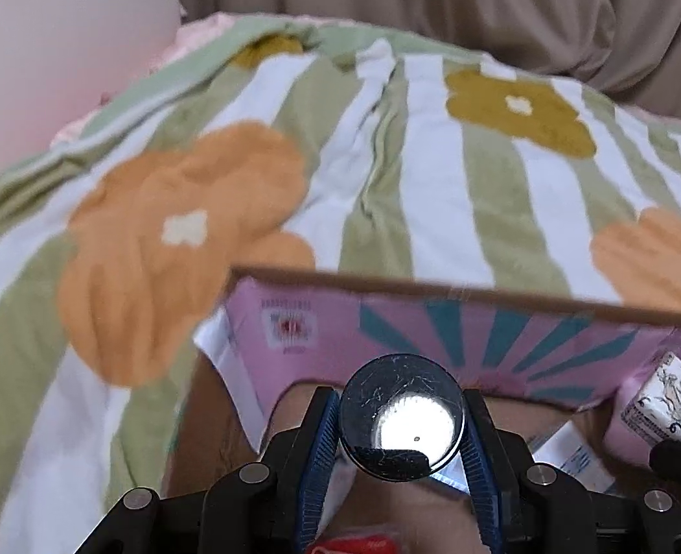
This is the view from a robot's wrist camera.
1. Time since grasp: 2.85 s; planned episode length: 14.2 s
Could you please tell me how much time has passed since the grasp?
2.85 s
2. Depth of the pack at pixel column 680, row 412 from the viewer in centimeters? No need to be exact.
About 11 cm
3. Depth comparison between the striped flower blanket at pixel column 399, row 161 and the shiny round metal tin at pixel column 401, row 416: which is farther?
The striped flower blanket
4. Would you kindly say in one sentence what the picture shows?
The picture shows a gripper holding a shiny round object over an open cardboard box, with a striped, flowered blanket behind it.
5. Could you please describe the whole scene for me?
A black gripper with blue-lined fingers holds a shiny, dark round object above an open cardboard box. The box has a pink inside wall with teal rays, and a few items lie in it. Behind it is a green and white striped blanket with large orange and mustard flowers.
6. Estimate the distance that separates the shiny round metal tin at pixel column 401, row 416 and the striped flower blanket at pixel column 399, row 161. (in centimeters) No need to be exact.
About 38 cm
